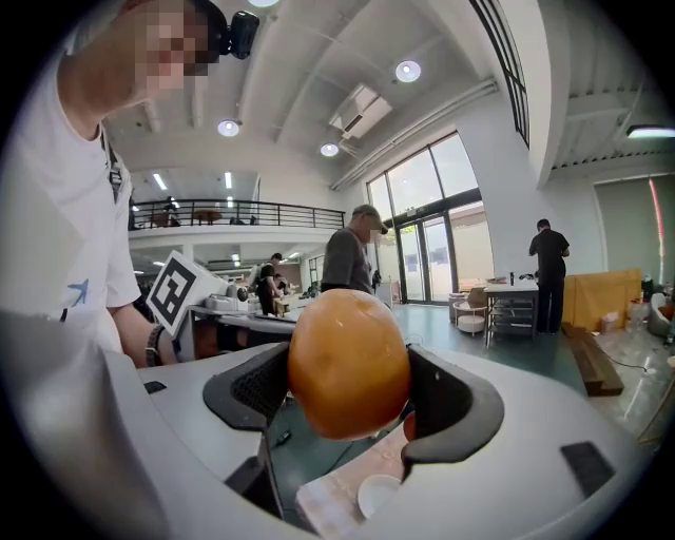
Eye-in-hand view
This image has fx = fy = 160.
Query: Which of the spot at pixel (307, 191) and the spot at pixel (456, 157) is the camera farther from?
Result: As for the spot at pixel (307, 191) and the spot at pixel (456, 157), the farther away is the spot at pixel (307, 191).
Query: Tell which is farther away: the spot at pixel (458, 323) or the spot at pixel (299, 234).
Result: Between the spot at pixel (458, 323) and the spot at pixel (299, 234), the more distant from the lens is the spot at pixel (299, 234).
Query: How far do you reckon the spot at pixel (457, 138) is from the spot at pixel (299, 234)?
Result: In the real scene, the spot at pixel (457, 138) and the spot at pixel (299, 234) are separated by 16.3 feet, point to point.
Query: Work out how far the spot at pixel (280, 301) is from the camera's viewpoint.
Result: The distance from the camera to the spot at pixel (280, 301) is 9.5 feet.
